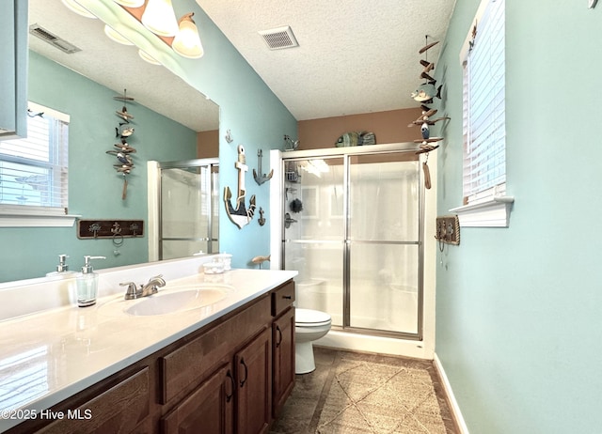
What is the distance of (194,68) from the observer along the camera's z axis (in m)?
1.72

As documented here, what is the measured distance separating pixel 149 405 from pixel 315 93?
2881 millimetres

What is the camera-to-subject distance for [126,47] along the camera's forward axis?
4.25 ft

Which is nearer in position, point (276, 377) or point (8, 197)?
point (8, 197)

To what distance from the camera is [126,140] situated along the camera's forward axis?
1254mm

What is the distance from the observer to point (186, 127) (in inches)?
65.4

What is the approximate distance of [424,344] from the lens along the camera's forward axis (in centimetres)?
248

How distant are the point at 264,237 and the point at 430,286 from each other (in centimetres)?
159

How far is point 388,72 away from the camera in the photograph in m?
2.52

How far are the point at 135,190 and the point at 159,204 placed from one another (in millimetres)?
153

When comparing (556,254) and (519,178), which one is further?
(519,178)

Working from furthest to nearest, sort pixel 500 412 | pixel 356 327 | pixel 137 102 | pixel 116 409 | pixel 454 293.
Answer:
pixel 356 327, pixel 454 293, pixel 137 102, pixel 500 412, pixel 116 409

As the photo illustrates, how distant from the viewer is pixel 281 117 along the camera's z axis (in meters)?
3.14

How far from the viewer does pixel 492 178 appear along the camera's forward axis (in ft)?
3.80

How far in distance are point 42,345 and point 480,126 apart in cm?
177

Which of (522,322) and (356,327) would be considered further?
(356,327)

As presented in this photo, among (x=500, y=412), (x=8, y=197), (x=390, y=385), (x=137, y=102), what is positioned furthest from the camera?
(x=390, y=385)

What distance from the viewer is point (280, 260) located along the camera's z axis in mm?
2941

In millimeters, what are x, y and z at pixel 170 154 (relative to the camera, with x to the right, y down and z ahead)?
(-710, -341, 1508)

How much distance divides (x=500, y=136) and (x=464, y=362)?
120 cm

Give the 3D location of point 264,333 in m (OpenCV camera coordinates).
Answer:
(-0.18, 0.59, 1.41)

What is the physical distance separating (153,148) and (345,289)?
2.29 metres

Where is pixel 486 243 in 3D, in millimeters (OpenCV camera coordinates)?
(790, 114, 1177)
